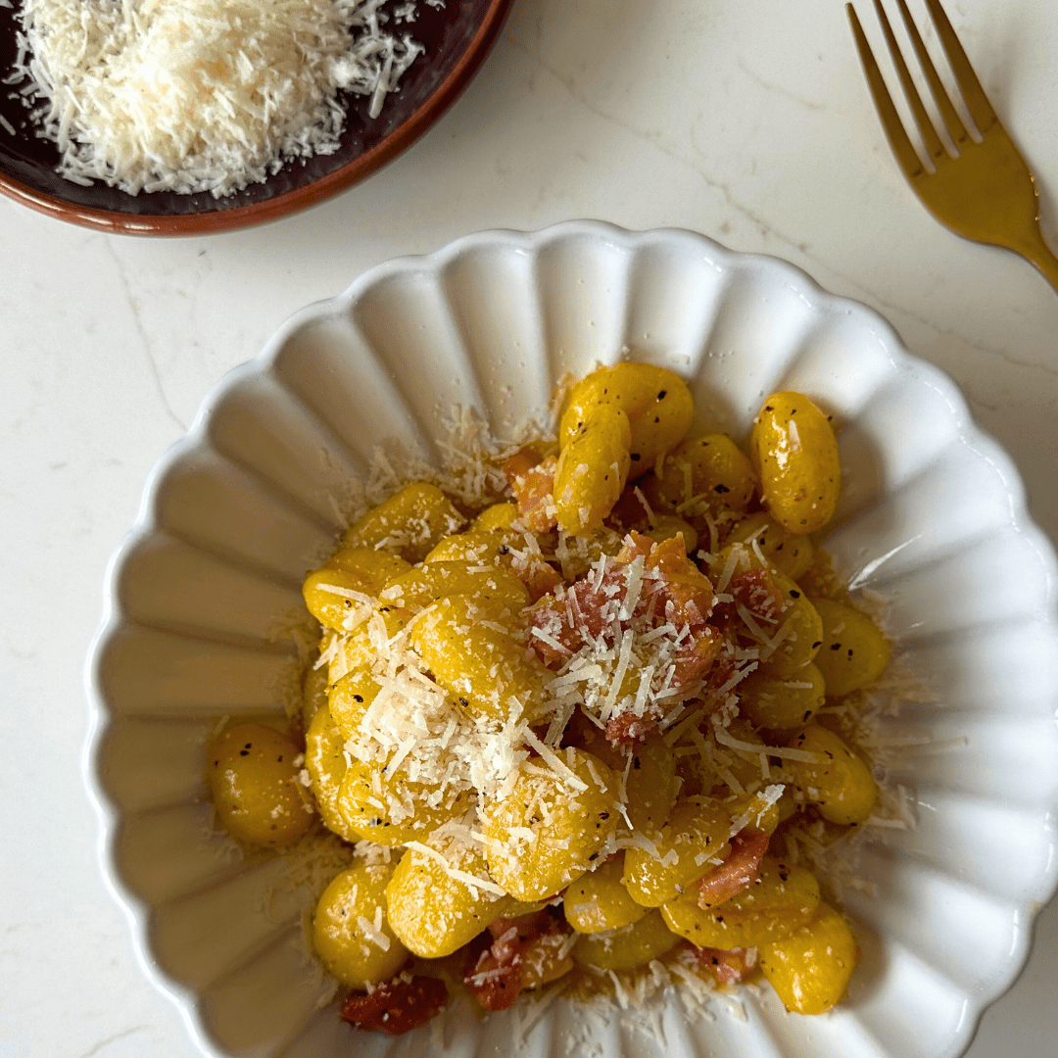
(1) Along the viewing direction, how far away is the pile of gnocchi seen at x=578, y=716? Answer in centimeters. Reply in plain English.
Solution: Looking through the camera, the pile of gnocchi seen at x=578, y=716 is about 27.2 cm away.
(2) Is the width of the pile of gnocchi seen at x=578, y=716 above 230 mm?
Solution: No.
